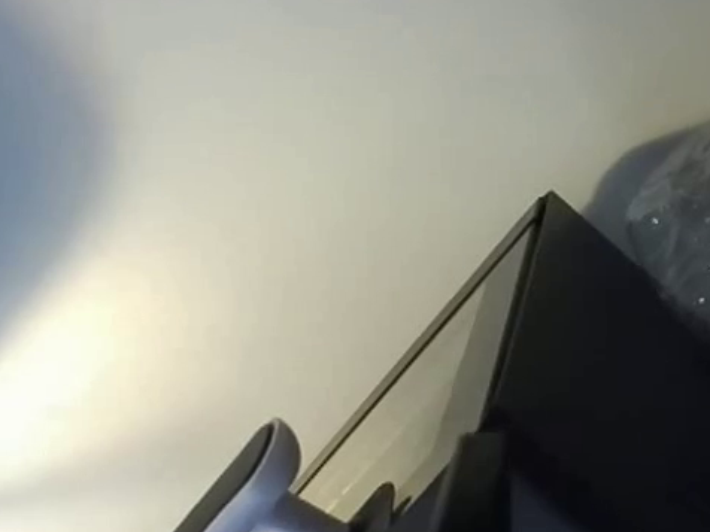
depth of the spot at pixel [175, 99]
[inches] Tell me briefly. The distance between the lens and the spot at pixel [175, 99] is 19.2 inches.
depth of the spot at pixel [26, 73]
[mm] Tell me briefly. Measured from the camera, the spot at pixel [26, 73] is 509 millimeters away.
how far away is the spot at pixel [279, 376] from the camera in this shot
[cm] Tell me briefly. The distance between the lens and the spot at pixel [279, 376] is 51.2 centimeters.
